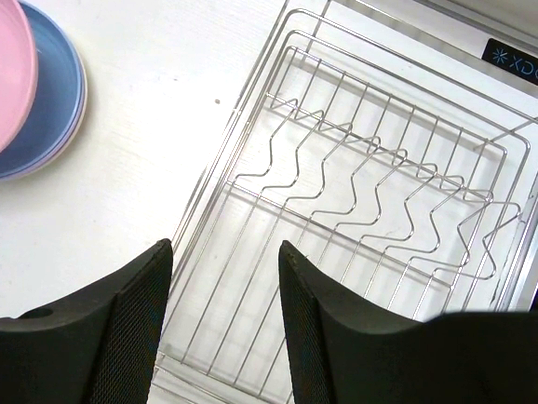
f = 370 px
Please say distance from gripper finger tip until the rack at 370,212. 0.313 m
